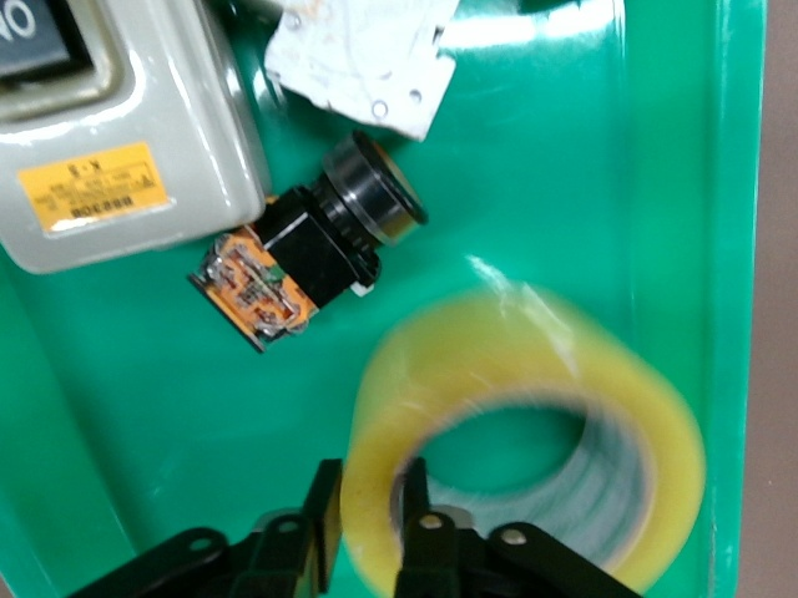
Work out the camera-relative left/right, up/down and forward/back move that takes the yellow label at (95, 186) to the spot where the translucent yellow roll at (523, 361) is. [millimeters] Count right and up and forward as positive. (101, -42, 20)
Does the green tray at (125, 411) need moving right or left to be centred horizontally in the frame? right
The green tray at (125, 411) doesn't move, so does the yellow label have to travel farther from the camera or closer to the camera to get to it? farther
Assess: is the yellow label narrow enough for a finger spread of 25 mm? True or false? true
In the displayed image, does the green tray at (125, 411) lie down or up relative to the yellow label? down
